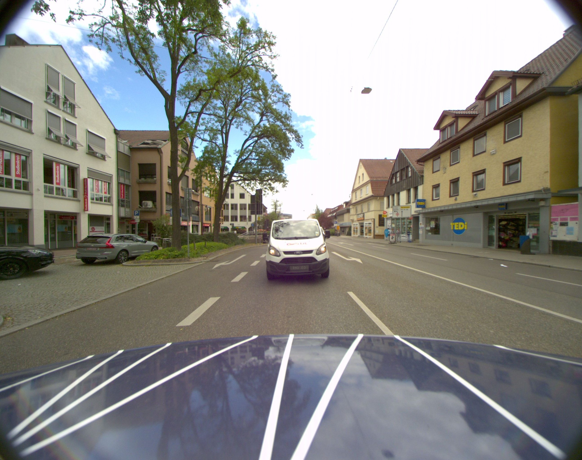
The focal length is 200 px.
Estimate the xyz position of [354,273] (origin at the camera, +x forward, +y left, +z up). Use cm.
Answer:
(765, -235, -153)

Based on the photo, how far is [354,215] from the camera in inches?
1754

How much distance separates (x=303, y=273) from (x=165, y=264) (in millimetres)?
8177

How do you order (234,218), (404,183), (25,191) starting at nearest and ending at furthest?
(25,191), (404,183), (234,218)

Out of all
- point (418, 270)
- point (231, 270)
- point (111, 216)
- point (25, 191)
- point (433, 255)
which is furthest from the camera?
point (111, 216)

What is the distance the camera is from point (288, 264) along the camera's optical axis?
223 inches

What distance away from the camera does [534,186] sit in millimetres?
11588

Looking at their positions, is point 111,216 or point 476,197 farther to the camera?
point 111,216

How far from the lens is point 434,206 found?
65.1 feet

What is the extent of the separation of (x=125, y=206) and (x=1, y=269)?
19.0 metres

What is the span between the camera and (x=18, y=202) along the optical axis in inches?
524

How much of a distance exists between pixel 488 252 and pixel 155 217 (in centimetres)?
3114

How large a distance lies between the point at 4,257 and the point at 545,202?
79.8 feet

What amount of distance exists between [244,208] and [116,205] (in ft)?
130

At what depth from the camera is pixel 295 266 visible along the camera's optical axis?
5.67 meters

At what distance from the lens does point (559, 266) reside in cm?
850

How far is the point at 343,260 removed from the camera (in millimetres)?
10504

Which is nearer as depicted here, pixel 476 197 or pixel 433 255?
pixel 433 255

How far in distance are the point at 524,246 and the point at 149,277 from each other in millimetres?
18738

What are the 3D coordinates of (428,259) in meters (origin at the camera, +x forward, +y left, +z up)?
(10.61, -7.08, -1.43)

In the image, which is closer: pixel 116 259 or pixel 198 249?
pixel 116 259

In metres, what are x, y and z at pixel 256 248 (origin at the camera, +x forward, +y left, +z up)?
(19.76, 3.48, -1.53)

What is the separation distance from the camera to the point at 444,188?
60.8ft
